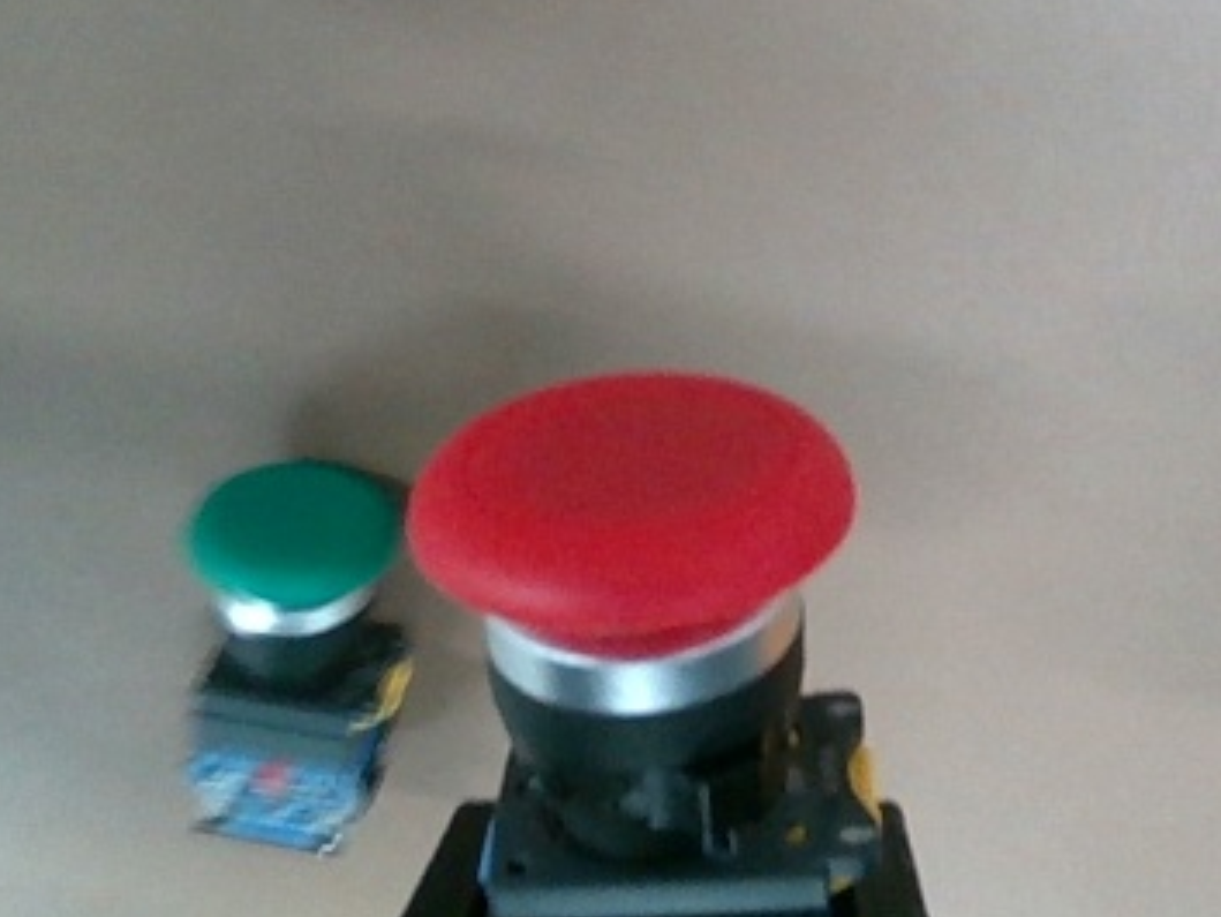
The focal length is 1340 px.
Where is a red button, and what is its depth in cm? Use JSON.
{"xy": [624, 513], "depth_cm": 11.5}
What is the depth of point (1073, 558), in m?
0.260
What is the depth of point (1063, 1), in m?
0.213
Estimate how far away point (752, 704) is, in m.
0.122
